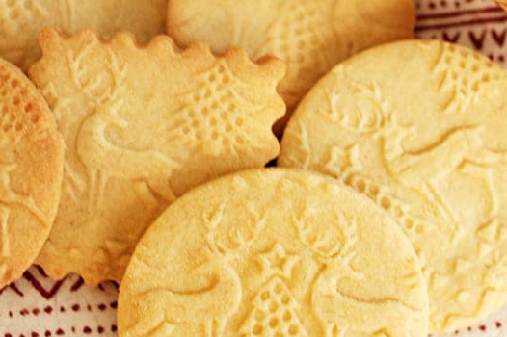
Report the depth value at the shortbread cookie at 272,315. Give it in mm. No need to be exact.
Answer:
317
